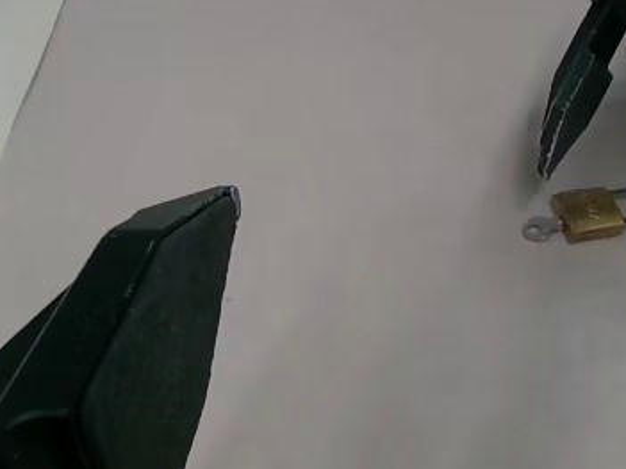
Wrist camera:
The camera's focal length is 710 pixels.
whats closer to the camera the padlock seen at column 593, row 213 or pixel column 551, row 394 Answer: pixel column 551, row 394
Please tell me the depth of pixel column 568, row 311 as seen from the camera. In millimeters, please. Digits only. Answer: 248
What's the camera depth reading for pixel column 398, row 332 in millimeters? Digits only. Answer: 255
Is pixel column 373, row 287 less than 100 millimetres out from the lens? Answer: no
What is the distance between the camera and pixel column 377, row 279 in millimeters? Digits only. Answer: 272
How far does the padlock seen at column 593, row 213 sit from pixel column 325, row 446 in millimeters? Digits only. Answer: 137
Please tell me the depth of pixel column 364, row 323 as seen from the camera. In millimeters, please. Digits only. Answer: 260
How far back from the lens is pixel column 325, row 446 in millimeters? Digits only. Answer: 232
